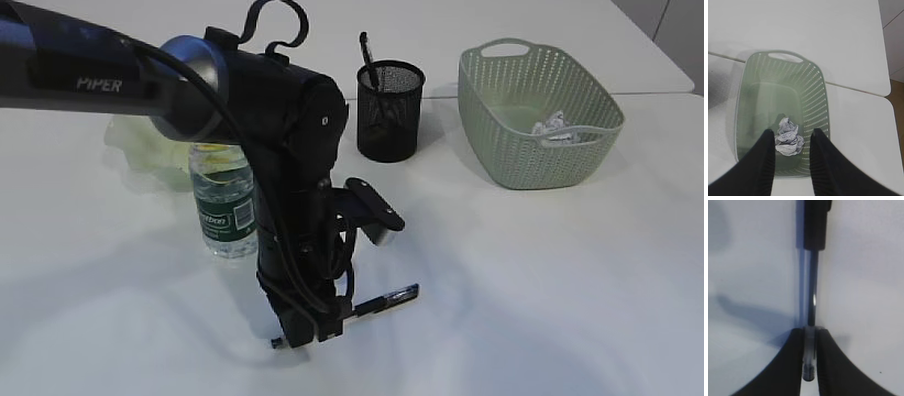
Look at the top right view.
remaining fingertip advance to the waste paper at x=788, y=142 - 194 mm
